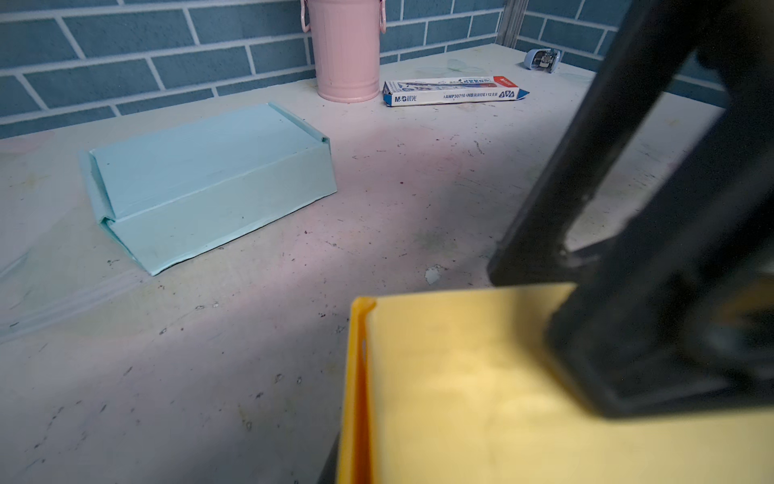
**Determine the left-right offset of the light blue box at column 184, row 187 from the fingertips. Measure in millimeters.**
125 to the left

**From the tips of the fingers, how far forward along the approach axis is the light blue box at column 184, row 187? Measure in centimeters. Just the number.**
12.1

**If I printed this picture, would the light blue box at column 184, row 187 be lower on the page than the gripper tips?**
no

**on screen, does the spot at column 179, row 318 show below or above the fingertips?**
above

